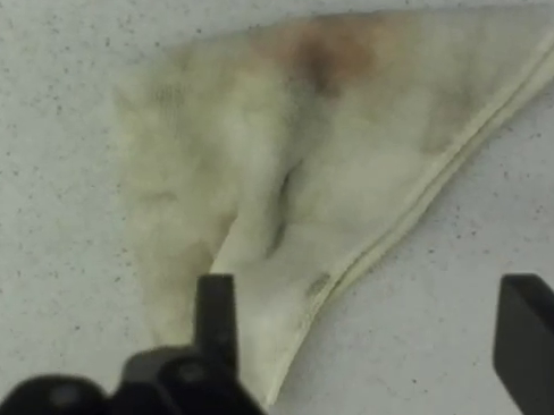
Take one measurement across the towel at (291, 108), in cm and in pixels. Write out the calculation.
True size ≈ 13.0 cm
Edges: (211, 39), (418, 219)
Size in pixels = √((418 − 211)² + (219 − 39)²) = 274 px
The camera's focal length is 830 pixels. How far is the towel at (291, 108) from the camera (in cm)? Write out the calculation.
Distance = focal length × true size ÷ size in pixels = 830 × 13.0 ÷ 274 = 39.4 cm
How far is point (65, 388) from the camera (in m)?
0.118
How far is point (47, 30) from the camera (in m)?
0.352
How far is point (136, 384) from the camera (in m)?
0.128
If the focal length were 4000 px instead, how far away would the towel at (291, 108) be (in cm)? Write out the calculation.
Distance = focal length × true size ÷ size in pixels = 4000 × 13.0 ÷ 274 = 189.8 cm
